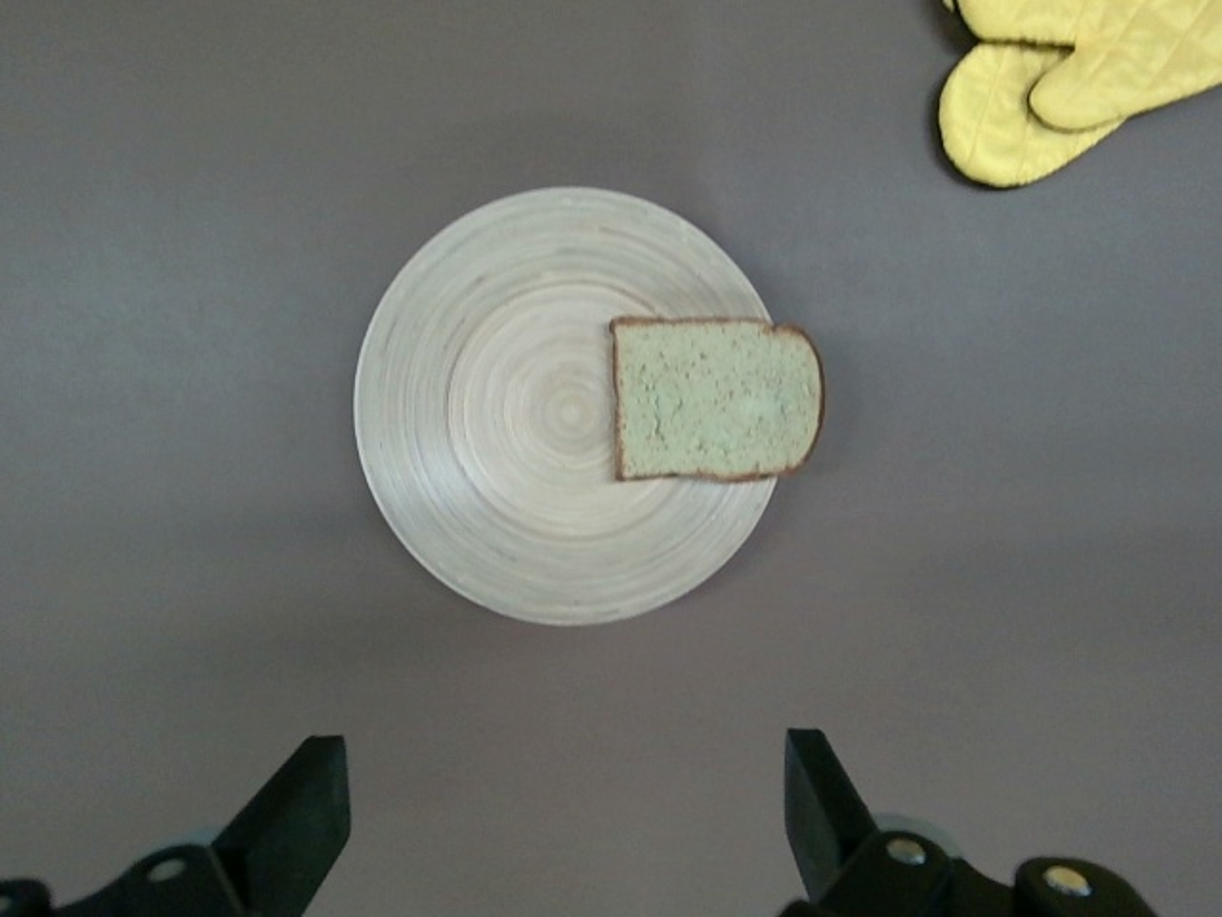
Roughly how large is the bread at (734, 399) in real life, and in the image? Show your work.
Real size ≈ 13.9 cm
Edge pixels: (618, 398), (822, 401)
Size in the image = √((822 − 618)² + (401 − 398)²) = 204 px
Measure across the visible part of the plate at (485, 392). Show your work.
Real size ≈ 30.3 cm
Edge pixels: (552, 190), (572, 623)
Size in the image = √((572 − 552)² + (623 − 190)²) = 433 px
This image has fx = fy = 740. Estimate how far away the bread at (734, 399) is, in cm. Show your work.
Depth = focal length × real size ÷ size in the image = 740 × 13.9 ÷ 204 = 50.4 cm
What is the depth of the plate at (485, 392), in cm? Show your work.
Depth = focal length × real size ÷ size in the image = 740 × 30.3 ÷ 433 = 51.8 cm
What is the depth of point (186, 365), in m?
0.549
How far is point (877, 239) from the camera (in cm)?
53.5
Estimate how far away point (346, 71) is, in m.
0.523
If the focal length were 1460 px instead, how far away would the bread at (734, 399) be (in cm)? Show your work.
Depth = focal length × real size ÷ size in the image = 1460 × 13.9 ÷ 204 = 99.5 cm
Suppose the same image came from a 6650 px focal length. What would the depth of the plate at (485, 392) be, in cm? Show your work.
Depth = focal length × real size ÷ size in the image = 6650 × 30.3 ÷ 433 = 465.3 cm
